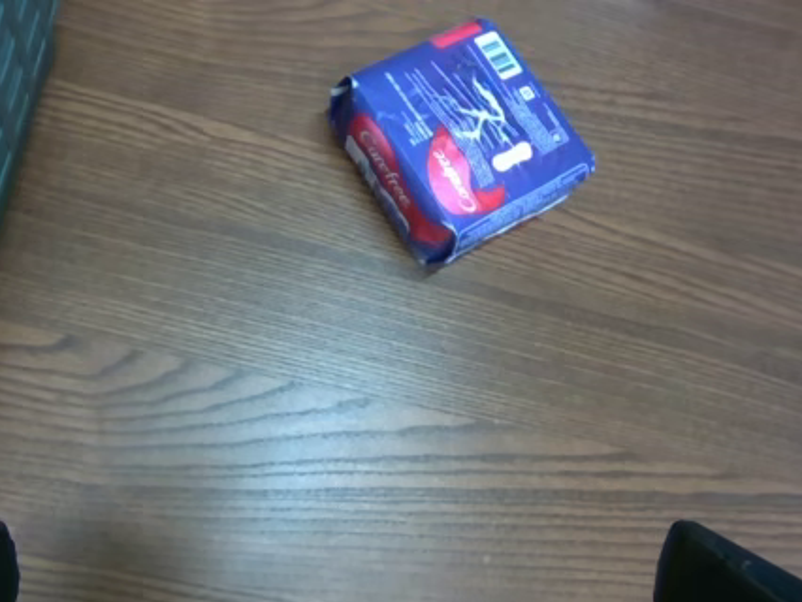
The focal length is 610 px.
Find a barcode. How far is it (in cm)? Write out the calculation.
Location: (488, 40)
Endpoints: (484, 34), (513, 75)
Apparent size = sqrt((513 - 484)^2 + (75 - 34)^2) = 50 px
Actual size ≈ 3.3 cm
Distance from the camera = focal length * actual size / apparent size = 610 * 3.3 / 50 = 40.3 cm
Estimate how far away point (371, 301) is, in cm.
39.0
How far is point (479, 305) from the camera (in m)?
0.40
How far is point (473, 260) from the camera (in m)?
0.41
